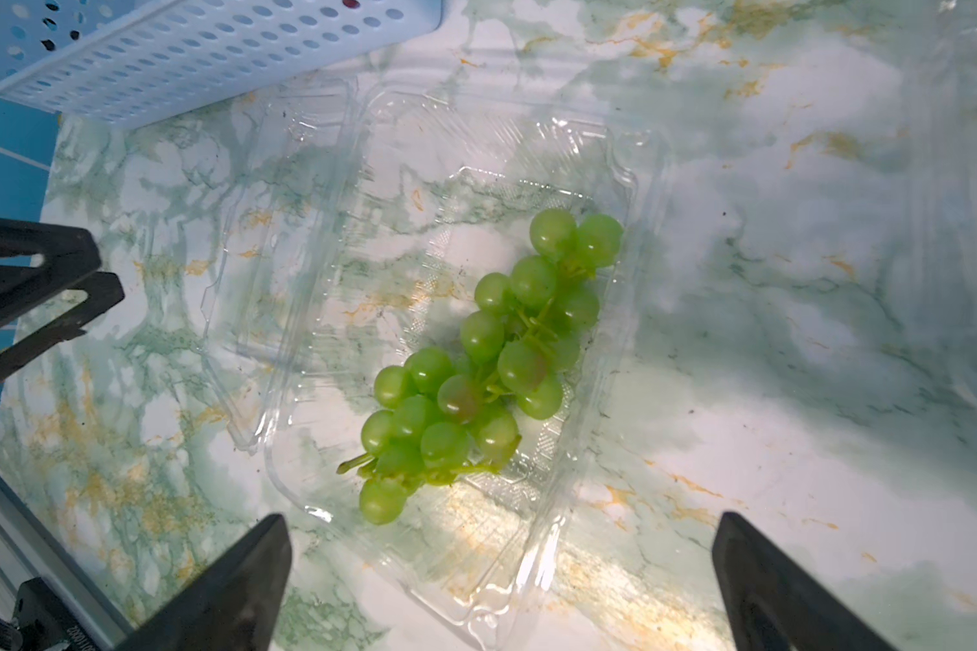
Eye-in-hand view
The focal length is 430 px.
Hand frame: the container seen at (118, 41)'s up/down offset from the tool axis in mm? Number only. Use signs: + is down. Answer: -96
how far is the container seen at (118, 41) off the gripper centerline, left or right in mm? Number only. Positive means right. Answer: -208
Please estimate how far the container seen at (118, 41) lies ahead of the gripper tips along its pointing axis. (in mm) Number only. Answer: 207
